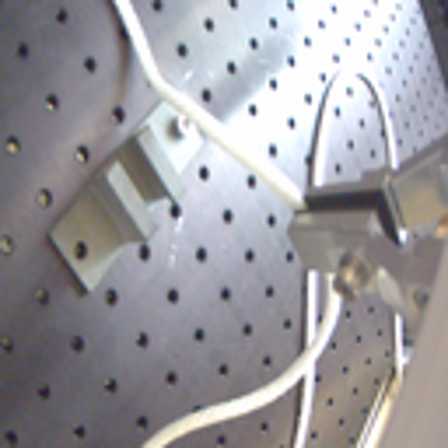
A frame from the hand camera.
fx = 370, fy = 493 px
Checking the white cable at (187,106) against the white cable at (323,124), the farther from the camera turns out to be the white cable at (323,124).
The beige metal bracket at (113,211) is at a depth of 16.3 cm.
